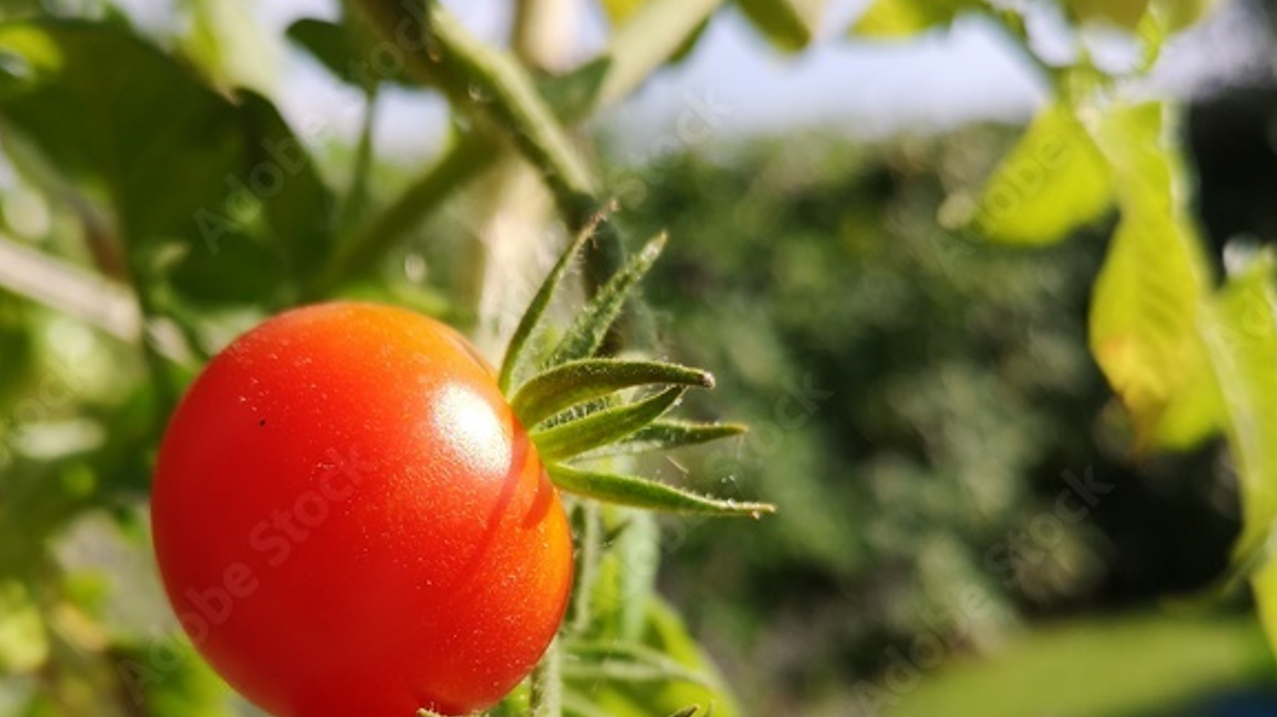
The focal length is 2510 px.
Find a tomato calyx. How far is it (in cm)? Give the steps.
Location: (607, 395)
Edge pixels: (543, 282), (676, 512)
Size in the image = √((676 − 543)² + (512 − 282)²) = 266 px
Real size ≈ 1.9 cm
Depth = focal length × real size ÷ size in the image = 2510 × 1.9 ÷ 266 = 17.9 cm
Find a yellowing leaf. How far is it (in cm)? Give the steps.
Location: (1154, 286)
Edge pixels: (1140, 105), (1167, 445)
Size in the image = √((1167 − 1140)² + (445 − 105)²) = 341 px
Real size ≈ 3.4 cm
Depth = focal length × real size ÷ size in the image = 2510 × 3.4 ÷ 341 = 25.0 cm
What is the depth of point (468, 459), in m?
0.171
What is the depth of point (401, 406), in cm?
17.2
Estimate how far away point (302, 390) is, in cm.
17.3
